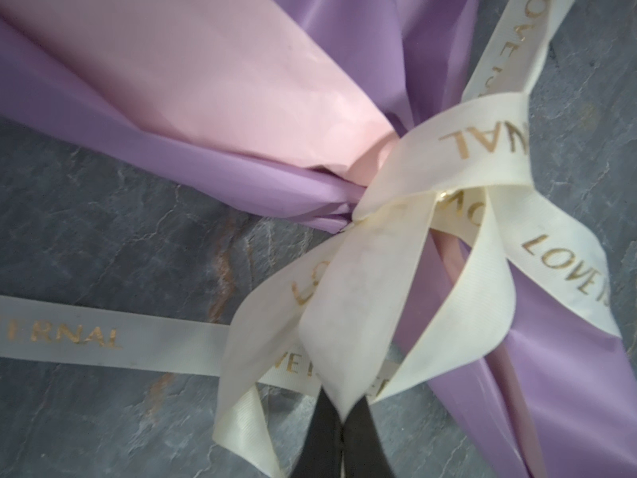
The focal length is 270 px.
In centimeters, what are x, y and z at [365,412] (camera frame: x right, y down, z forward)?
(1.3, 4.5, 7.4)

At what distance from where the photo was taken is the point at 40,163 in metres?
0.13

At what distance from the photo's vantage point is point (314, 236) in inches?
5.90

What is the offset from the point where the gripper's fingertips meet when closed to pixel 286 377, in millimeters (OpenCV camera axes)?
(-22, 21, 55)

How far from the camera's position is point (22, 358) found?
0.13 metres

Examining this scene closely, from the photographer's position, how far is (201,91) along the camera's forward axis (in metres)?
0.07

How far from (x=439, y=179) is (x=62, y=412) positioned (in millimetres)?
190

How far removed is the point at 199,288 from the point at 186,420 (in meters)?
0.07

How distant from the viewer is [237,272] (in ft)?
0.47

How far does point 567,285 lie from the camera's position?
93 mm

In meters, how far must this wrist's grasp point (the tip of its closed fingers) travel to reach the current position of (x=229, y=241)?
0.09

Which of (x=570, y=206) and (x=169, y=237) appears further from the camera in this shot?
(x=570, y=206)

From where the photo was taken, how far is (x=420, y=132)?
3.22 inches

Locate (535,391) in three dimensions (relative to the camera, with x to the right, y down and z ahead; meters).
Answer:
(0.087, 0.057, 0.103)

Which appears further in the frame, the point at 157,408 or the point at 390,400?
the point at 390,400

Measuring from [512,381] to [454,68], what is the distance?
0.11 meters

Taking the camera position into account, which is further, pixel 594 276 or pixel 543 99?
pixel 543 99

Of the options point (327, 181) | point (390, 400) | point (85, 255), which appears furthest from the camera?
point (390, 400)

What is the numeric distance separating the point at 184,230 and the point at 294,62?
100 mm

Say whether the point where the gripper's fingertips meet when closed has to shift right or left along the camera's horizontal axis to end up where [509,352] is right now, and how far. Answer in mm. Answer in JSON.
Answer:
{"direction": "right", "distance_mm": 70}

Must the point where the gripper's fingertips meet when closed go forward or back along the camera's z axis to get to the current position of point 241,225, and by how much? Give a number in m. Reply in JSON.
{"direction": "forward", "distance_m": 0.049}

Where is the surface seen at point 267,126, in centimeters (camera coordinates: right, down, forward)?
(-1.4, -3.1, 7.9)

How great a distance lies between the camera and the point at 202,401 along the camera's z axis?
0.480 feet

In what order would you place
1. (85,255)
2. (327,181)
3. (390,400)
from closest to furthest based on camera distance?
(327,181), (85,255), (390,400)

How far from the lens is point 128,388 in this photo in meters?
0.14

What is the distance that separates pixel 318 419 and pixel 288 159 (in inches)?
2.73

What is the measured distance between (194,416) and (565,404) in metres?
0.17
